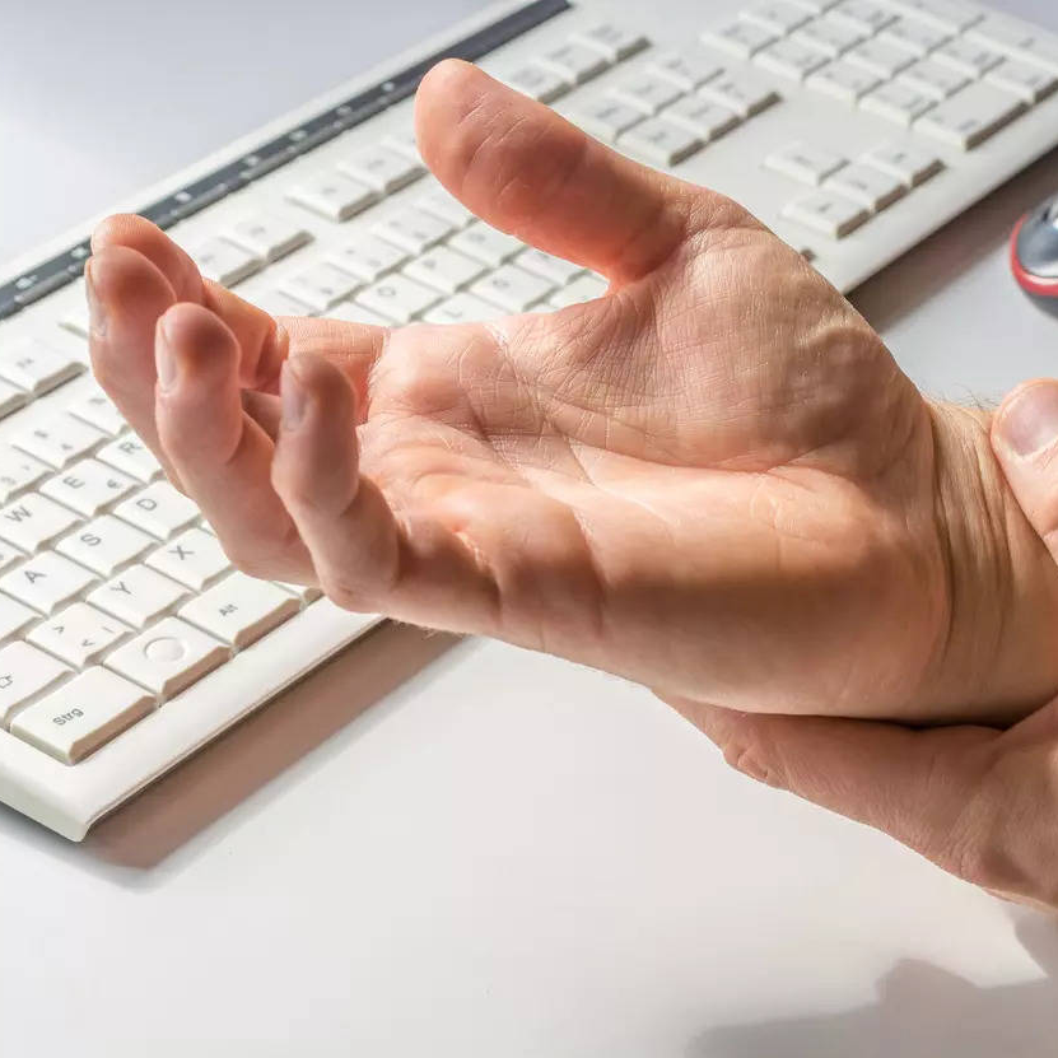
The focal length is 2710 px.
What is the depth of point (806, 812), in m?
0.532
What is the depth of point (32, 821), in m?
0.522
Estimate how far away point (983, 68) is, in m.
0.724
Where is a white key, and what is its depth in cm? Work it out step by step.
Pixel: (82, 716)
Edge pixels: (13, 735), (145, 693)
Apparent size = sqrt((145 - 13)^2 + (735 - 693)^2) = 139 px
Real size: about 2.6 cm
Distance = focal length * real size / apparent size = 2710 * 2.6 / 139 = 50.7 cm
